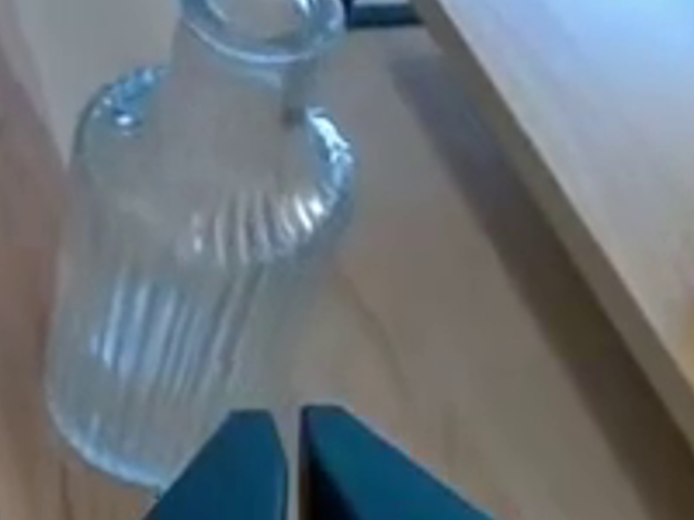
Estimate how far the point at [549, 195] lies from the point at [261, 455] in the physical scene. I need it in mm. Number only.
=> 240
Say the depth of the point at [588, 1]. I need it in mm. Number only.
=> 382
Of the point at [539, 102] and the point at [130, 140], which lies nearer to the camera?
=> point at [130, 140]
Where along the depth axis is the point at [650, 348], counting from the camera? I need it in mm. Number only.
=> 293
